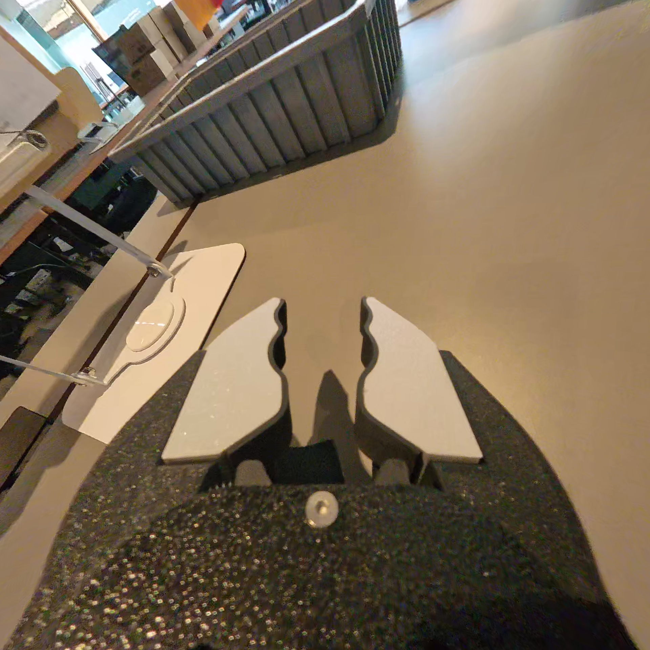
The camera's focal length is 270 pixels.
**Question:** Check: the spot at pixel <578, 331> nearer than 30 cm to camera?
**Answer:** Yes

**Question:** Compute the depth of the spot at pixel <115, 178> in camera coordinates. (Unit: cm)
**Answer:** Approx. 146.2 cm

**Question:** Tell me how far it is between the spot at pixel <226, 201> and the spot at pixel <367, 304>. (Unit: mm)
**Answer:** Approx. 361 mm

